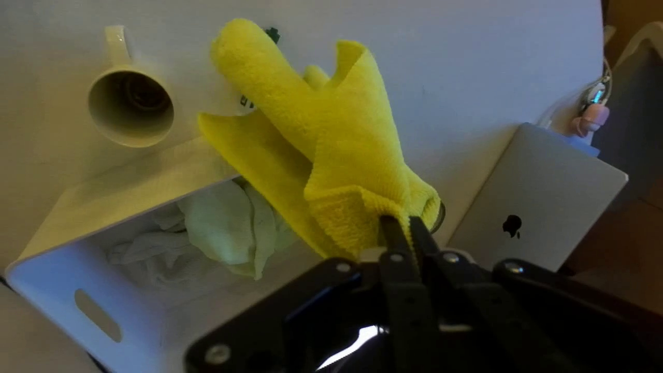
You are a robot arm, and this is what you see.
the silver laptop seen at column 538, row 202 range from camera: 59.8 centimeters
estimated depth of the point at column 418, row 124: 62.2 centimeters
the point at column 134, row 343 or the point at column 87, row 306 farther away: the point at column 134, row 343
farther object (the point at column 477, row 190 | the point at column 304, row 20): the point at column 477, row 190
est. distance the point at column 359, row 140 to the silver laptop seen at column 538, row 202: 52.4 centimeters
